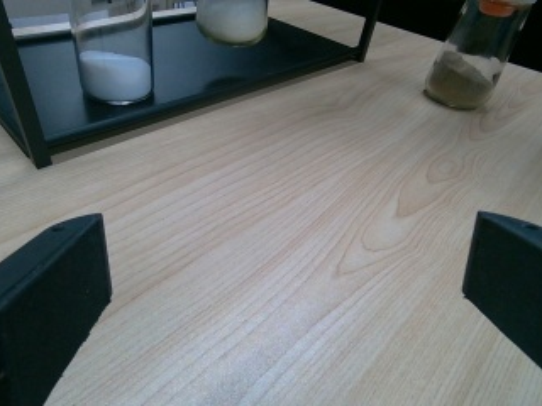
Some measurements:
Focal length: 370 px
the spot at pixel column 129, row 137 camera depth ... 27.3 cm.
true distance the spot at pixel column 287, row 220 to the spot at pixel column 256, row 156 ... 7.3 cm.
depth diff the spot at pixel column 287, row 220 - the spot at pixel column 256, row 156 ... -5.3 cm.
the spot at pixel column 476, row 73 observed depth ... 37.3 cm.
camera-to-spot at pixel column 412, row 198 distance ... 26.6 cm.
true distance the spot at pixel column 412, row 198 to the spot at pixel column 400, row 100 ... 19.1 cm.
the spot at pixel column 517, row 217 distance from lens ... 26.9 cm.
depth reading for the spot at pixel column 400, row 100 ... 41.5 cm.
